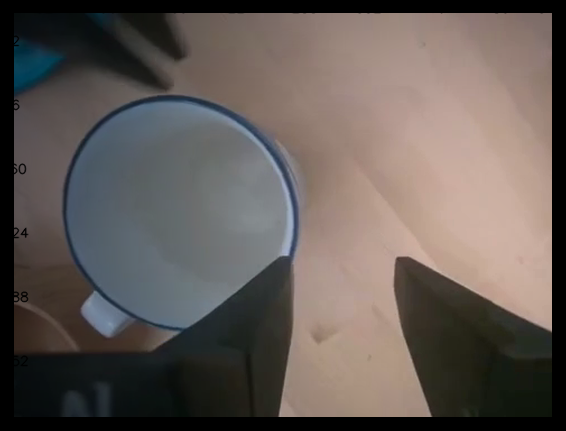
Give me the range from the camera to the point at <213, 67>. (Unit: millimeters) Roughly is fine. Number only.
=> 226
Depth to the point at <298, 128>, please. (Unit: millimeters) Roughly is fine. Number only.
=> 222
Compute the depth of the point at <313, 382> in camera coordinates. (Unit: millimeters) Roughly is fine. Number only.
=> 251
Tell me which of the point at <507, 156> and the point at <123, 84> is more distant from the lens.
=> point at <123, 84>
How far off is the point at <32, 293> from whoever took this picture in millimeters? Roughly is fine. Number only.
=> 208
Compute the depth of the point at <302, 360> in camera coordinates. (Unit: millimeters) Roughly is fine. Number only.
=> 249
